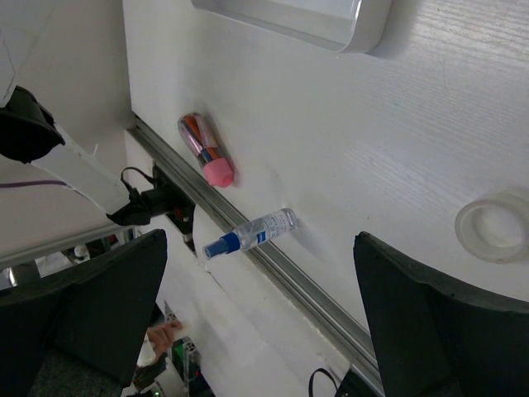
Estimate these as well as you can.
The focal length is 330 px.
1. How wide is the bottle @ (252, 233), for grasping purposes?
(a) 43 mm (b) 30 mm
(b)
